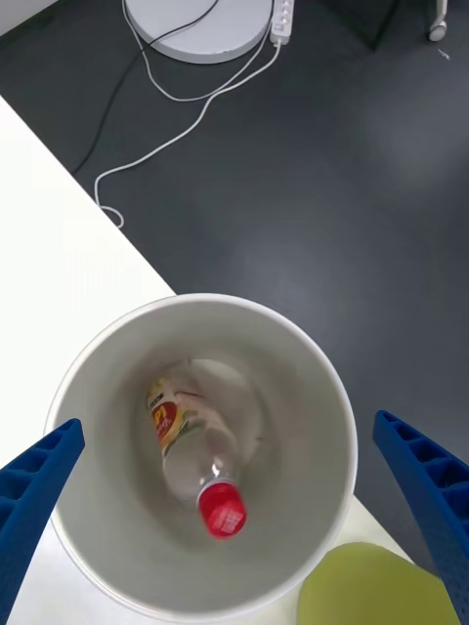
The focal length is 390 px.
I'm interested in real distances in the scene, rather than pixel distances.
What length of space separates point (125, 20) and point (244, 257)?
1.055 m

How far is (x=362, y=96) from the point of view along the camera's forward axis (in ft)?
4.789

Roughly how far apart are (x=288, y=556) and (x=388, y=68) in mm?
1789

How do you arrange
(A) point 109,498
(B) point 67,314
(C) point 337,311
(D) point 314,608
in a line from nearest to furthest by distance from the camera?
(A) point 109,498 < (D) point 314,608 < (B) point 67,314 < (C) point 337,311

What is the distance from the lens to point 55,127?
1319mm

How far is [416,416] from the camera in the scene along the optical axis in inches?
47.77

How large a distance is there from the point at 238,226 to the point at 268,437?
0.997 metres

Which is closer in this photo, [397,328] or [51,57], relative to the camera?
[397,328]

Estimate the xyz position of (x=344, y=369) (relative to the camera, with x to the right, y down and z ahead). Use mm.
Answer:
(363, 172, 1224)

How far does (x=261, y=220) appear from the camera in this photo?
1.307 meters

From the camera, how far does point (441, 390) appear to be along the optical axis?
1.247 metres

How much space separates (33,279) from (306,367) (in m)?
0.378

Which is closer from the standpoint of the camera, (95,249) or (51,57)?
(95,249)

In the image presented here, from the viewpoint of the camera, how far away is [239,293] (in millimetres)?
1246

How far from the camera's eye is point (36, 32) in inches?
55.11

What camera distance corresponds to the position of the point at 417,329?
1287 mm

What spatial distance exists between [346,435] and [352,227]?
119.5 centimetres

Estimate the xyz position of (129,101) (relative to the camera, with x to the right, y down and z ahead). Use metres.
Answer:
(-0.363, -0.773, 1.369)

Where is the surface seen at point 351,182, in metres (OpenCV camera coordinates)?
(0.434, -0.480, 1.374)

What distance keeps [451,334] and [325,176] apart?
70.3cm

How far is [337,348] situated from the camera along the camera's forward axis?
1238mm

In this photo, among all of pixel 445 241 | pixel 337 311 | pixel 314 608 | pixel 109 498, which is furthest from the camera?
pixel 445 241
